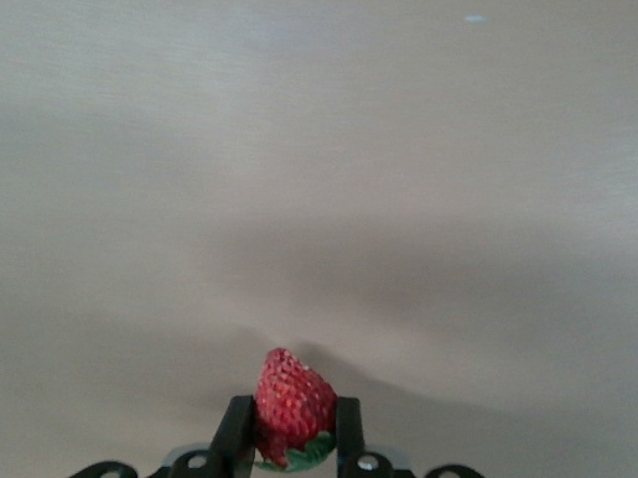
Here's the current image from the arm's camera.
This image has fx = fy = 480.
The small red strawberry at (291, 405) and pixel (545, 124) sit about 5.0 inches from each other.
Pixel (369, 126) appears at a camera distance of 6.6 inches.
The distance of pixel (4, 323) from pixel (618, 233) is about 9.2 inches.
